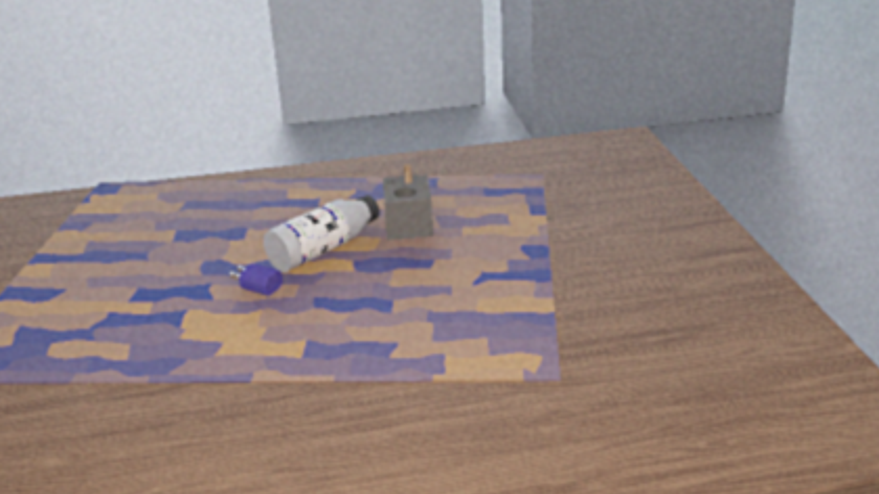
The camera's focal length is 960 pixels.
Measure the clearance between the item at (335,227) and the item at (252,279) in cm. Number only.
1.6
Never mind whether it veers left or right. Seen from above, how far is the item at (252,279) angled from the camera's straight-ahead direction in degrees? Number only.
60
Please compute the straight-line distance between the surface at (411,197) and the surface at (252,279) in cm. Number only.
19.7
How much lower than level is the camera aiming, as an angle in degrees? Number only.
29
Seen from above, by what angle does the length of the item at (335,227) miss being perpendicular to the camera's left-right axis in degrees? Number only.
46
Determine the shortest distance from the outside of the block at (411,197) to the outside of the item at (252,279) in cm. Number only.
13.5
